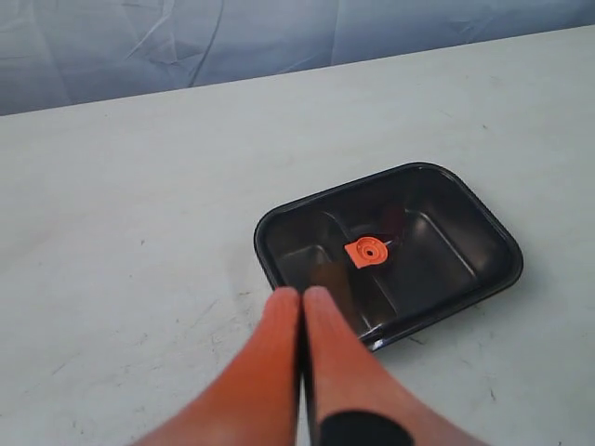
What's the distance from my viewpoint to the lid @ 446,252?
48.1 centimetres
How far is the spot at 455,301 from where the picture was taken?
38.2 centimetres
Camera distance of the spot at 15,247?
45.6 centimetres
Depth of the spot at 46,153 from the viewer?
53.5 centimetres
Camera-to-spot at 165,115 range?
58.9 centimetres
Range to the spot at 386,58?
70.5 centimetres
camera to the spot at 418,182 distance pls
48.0 centimetres
